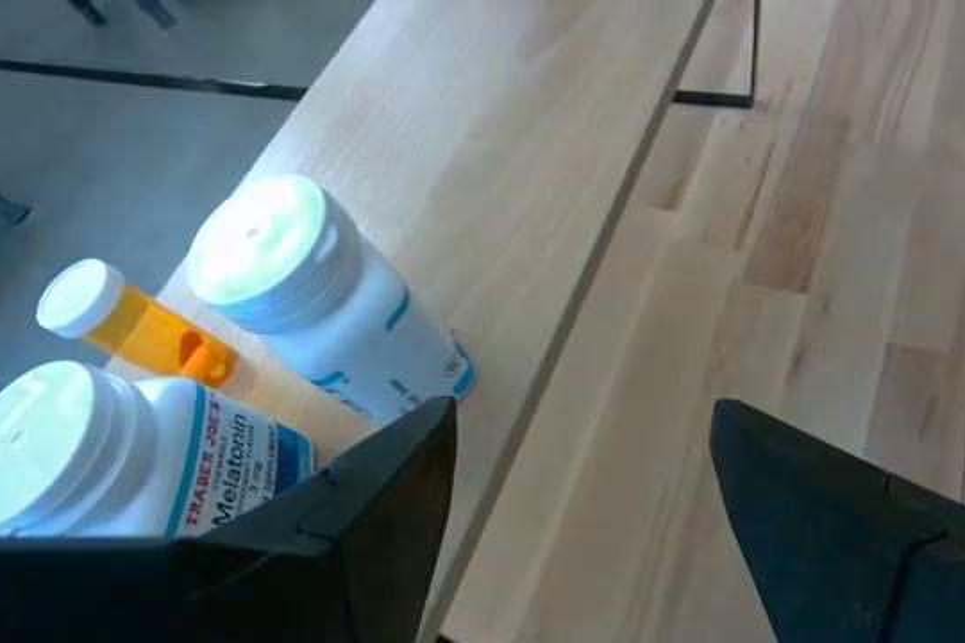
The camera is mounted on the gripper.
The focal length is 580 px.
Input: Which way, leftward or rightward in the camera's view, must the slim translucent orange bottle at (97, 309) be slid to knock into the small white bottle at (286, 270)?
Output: rightward
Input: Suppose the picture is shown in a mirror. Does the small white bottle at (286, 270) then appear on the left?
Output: no
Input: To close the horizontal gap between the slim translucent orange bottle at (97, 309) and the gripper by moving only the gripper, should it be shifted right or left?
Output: left
